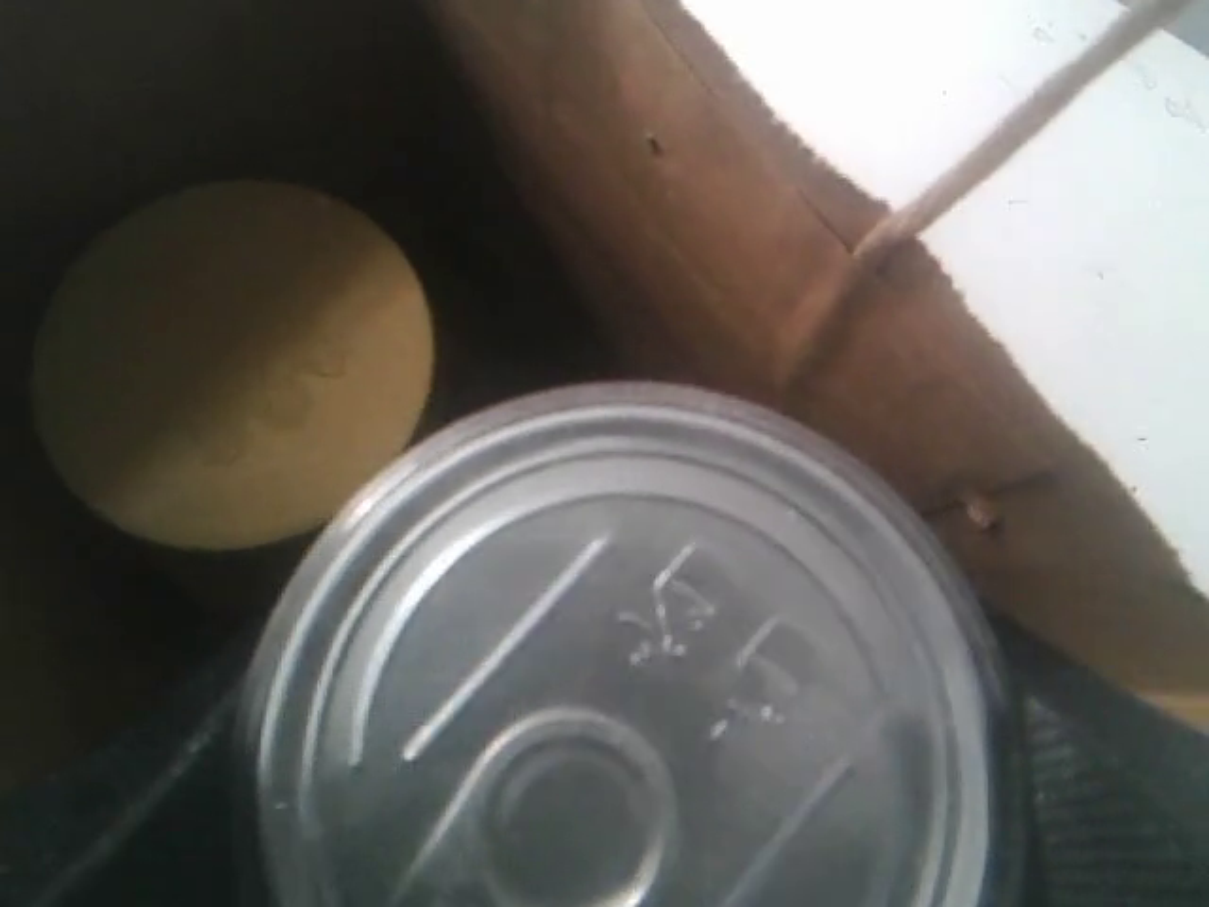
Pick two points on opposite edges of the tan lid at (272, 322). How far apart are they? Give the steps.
True size ~ 8.7 cm
Opposite edges: (84, 501), (374, 225)
Size in pixels = sqrt((374 - 84)**2 + (501 - 225)**2) = 400 px
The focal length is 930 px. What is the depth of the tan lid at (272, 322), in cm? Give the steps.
Distance = focal length * true size / size in pixels = 930 * 8.7 / 400 = 20.2 cm
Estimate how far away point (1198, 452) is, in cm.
39.5
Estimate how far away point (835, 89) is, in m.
0.431
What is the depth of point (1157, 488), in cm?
39.0
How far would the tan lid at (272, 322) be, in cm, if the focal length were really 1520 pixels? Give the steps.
Distance = focal length * true size / size in pixels = 1520 * 8.7 / 400 = 33.1 cm
